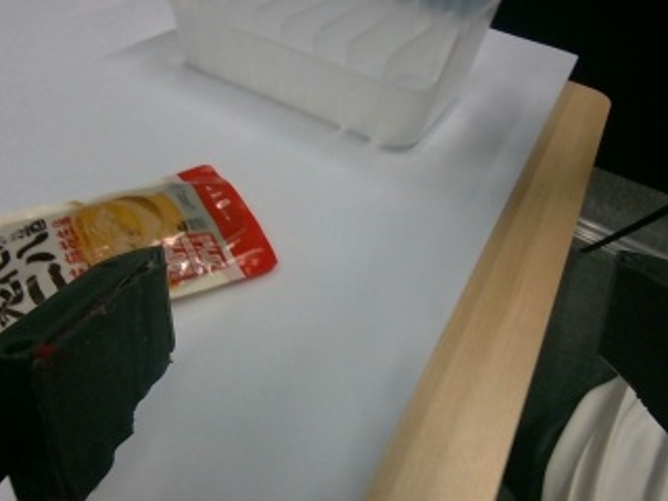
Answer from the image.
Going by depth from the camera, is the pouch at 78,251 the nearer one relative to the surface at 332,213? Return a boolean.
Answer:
true
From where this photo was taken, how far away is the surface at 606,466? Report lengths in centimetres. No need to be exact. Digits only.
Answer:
22
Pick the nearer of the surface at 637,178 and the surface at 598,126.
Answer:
surface at 598,126
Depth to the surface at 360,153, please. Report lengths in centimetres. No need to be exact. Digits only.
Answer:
32
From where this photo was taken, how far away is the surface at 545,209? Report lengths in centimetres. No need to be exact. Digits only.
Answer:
33
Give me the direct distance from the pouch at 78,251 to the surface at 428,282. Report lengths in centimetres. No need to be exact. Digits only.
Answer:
17
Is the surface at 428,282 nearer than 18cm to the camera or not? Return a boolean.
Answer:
false
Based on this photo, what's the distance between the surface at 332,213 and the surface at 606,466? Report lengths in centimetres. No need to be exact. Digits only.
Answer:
20
